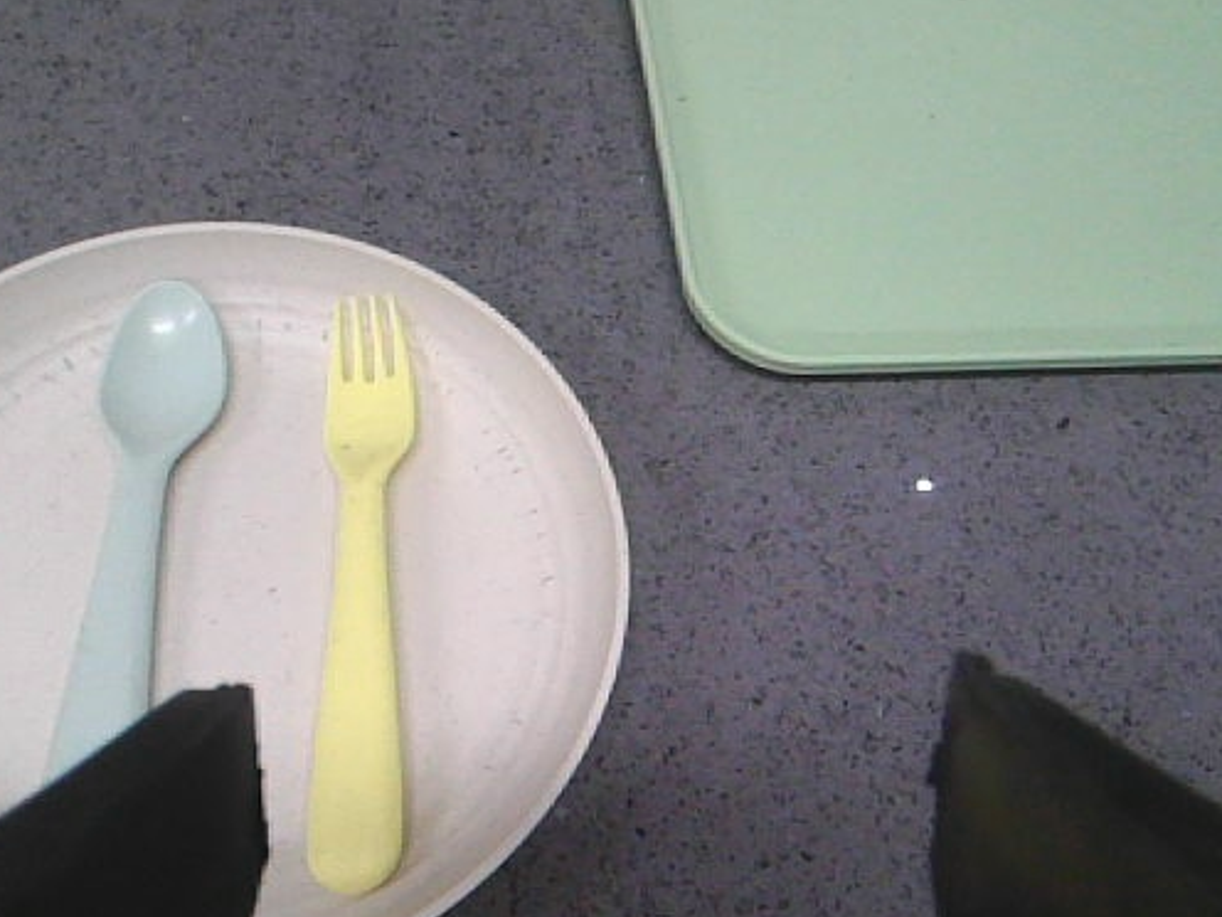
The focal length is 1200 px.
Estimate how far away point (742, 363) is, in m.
0.370
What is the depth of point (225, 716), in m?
0.102
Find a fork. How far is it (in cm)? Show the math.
Pixel: (368, 427)
Endpoints: (354, 893), (371, 300)
Size in the image = √((371 - 354)² + (893 - 300)²) = 593 px
Actual size ≈ 16.1 cm
Depth = focal length · actual size / size in the image = 1200 · 16.1 / 593 = 32.6 cm
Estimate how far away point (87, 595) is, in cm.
30.8
